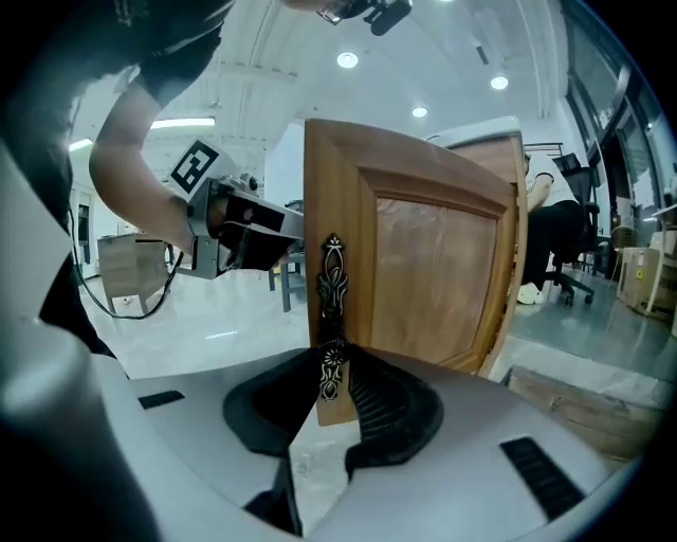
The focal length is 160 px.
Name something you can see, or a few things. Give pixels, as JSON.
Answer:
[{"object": "office chair", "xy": [570, 242]}]

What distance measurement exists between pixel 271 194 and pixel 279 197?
0.656 feet

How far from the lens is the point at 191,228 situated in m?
0.13

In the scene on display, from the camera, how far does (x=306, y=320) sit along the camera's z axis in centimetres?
112.9

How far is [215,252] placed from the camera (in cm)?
14.9

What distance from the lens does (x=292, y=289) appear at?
1.26 meters

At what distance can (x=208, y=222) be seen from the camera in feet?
0.43

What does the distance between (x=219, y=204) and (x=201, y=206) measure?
18 mm

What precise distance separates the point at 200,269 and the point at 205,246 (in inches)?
1.17

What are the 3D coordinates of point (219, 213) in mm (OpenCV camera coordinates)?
(-120, -53, 137)

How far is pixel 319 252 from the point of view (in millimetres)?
107

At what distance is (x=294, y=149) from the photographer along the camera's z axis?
10.542 feet

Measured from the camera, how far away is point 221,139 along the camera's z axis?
7.521ft

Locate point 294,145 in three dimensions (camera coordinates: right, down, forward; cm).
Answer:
(-101.3, -285.0, 319.3)

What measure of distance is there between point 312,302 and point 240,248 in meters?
0.13
